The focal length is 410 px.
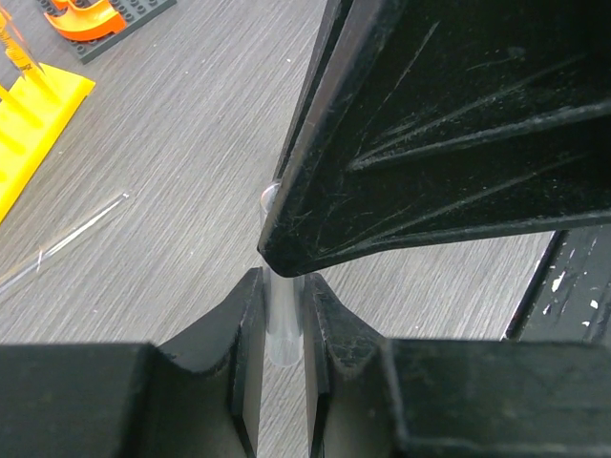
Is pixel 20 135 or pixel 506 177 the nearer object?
pixel 506 177

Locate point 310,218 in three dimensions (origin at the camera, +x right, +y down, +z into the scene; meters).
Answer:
(0.001, -0.002, 0.093)

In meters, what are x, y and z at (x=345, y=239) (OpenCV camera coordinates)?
(0.009, 0.002, 0.098)

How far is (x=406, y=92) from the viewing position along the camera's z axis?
0.07 meters

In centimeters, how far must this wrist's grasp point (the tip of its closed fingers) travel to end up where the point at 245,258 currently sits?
21.0

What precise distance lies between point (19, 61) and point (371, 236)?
409 mm

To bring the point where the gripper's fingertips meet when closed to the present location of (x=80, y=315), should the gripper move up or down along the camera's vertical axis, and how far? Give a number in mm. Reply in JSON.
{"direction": "down", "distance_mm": 56}

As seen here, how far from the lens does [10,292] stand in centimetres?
36.0

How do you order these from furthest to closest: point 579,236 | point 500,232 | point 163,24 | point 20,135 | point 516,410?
point 163,24 > point 20,135 > point 579,236 > point 500,232 > point 516,410

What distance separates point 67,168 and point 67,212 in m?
0.05

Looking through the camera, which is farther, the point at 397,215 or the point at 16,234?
the point at 16,234

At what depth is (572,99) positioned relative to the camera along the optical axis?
68 mm

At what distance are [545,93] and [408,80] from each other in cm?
2.3

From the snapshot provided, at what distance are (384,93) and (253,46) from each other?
40.3 cm

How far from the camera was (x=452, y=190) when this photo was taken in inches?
3.53

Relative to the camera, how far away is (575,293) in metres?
0.32

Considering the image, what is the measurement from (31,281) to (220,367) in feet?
1.26

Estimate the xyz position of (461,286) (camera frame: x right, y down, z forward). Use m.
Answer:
(0.124, 0.046, 0.332)

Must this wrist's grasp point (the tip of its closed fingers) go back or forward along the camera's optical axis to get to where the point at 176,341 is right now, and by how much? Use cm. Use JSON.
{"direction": "back", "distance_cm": 6.7}

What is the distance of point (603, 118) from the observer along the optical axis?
0.07 m

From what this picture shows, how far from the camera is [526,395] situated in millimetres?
32

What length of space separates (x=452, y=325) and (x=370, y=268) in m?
0.08

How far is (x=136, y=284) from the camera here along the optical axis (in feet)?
1.16

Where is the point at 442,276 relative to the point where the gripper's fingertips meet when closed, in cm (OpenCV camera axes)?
(12.0, 1.9, 18.8)

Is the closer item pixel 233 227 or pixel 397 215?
pixel 397 215

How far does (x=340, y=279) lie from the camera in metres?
0.34

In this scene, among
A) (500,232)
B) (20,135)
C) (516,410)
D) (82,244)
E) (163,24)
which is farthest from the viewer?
(163,24)
